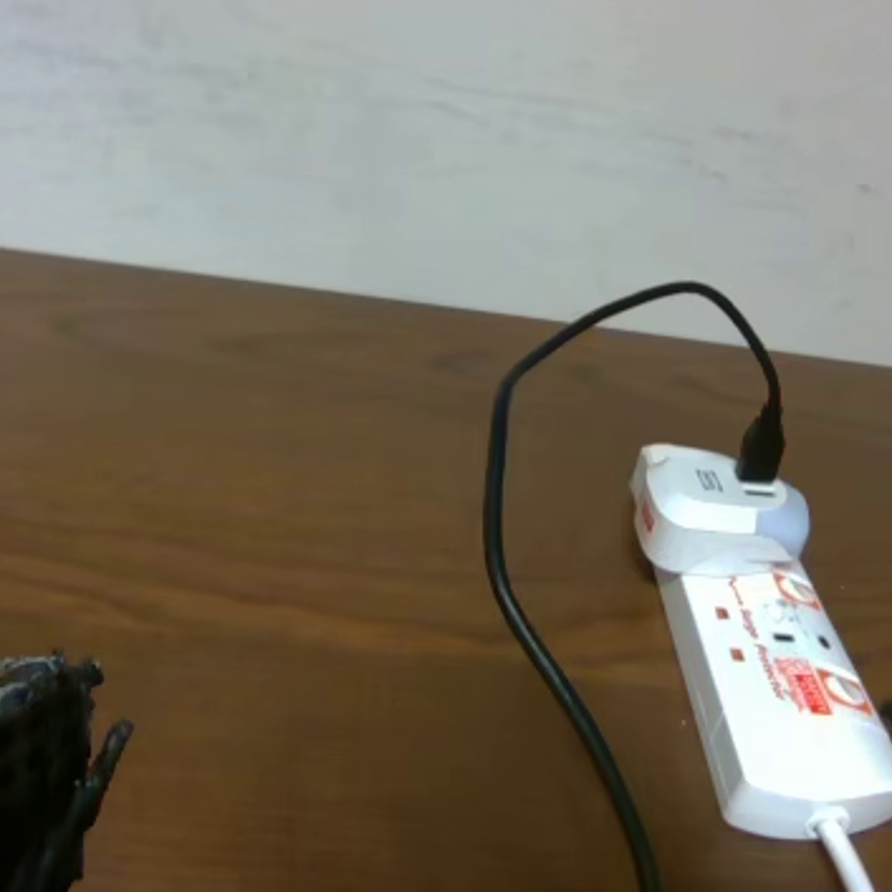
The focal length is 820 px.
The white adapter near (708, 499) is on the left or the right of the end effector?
right
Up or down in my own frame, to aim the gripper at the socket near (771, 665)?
down
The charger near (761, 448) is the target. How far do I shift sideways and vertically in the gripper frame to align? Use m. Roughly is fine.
0.12 to the right / 0.08 down
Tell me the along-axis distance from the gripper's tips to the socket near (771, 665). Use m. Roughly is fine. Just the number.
0.16
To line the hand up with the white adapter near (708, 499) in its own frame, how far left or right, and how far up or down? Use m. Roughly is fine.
0.09 to the right / 0.09 down
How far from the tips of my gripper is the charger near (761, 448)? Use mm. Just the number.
277
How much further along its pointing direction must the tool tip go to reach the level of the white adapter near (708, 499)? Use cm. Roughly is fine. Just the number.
23
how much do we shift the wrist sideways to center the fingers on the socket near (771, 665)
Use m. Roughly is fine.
0.10 to the right
